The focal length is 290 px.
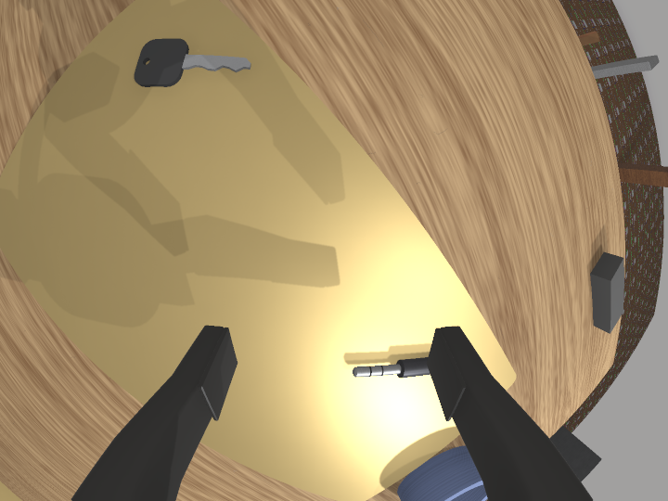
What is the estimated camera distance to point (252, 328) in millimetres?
142

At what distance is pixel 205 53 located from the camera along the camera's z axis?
10.7 centimetres

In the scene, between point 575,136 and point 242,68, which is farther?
point 575,136

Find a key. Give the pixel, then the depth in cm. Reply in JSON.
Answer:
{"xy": [175, 61], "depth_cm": 10.1}

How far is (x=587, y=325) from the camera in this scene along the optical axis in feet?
0.765

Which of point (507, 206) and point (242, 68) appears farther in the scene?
point (507, 206)

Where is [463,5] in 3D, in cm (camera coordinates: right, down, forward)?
(8.7, -16.5, 12.8)

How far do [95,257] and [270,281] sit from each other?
0.099 meters

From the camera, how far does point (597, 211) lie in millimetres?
197

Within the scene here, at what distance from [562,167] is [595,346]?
270 millimetres

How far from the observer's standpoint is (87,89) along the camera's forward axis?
94mm

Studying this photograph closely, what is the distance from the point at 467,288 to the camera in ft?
0.561

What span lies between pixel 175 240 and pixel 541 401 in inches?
15.24

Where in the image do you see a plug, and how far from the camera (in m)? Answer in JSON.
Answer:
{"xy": [400, 368], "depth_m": 0.159}

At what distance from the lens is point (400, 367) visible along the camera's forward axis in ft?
0.524

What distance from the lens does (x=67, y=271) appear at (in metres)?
0.111

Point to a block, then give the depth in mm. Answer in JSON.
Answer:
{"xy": [608, 291], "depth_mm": 194}

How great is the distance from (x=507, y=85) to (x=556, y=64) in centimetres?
8.4

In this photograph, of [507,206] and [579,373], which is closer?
[507,206]

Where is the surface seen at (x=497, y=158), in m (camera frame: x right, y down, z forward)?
(0.105, -0.059, 0.156)
